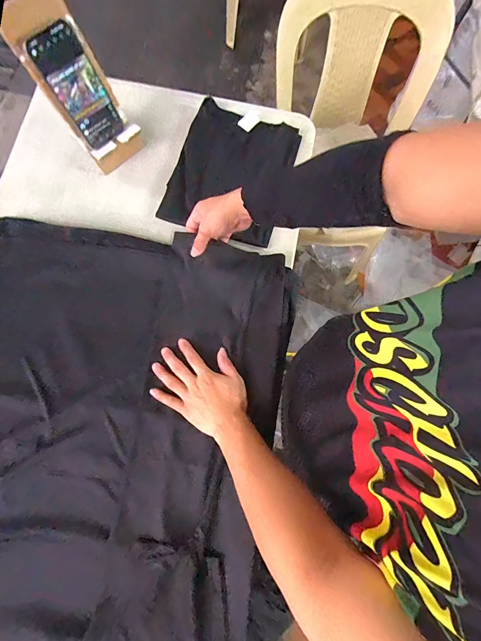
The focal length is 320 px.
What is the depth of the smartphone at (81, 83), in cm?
53.0
